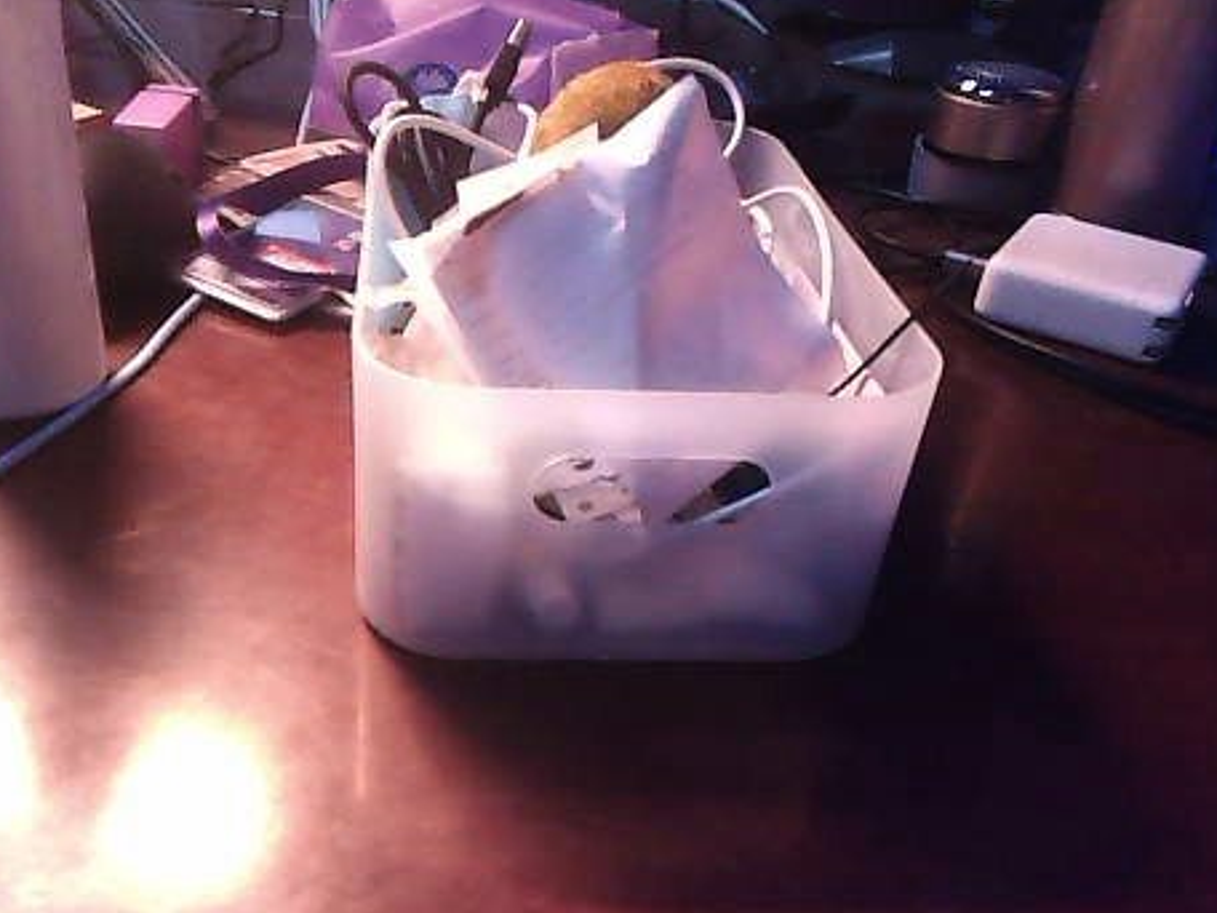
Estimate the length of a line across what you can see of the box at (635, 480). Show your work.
True size ≈ 14.4 cm
Edges: (356, 408), (883, 545)
Size in the image = √((883 − 356)² + (545 − 408)²) = 545 px
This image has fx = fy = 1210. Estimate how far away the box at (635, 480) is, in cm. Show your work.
Distance from the camera = focal length × true size ÷ size in the image = 1210 × 14.4 ÷ 545 = 32.0 cm
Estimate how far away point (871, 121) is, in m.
0.764
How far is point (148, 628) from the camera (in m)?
0.337
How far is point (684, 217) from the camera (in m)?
0.308
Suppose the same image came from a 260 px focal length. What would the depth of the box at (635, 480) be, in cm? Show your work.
Distance from the camera = focal length × true size ÷ size in the image = 260 × 14.4 ÷ 545 = 6.9 cm
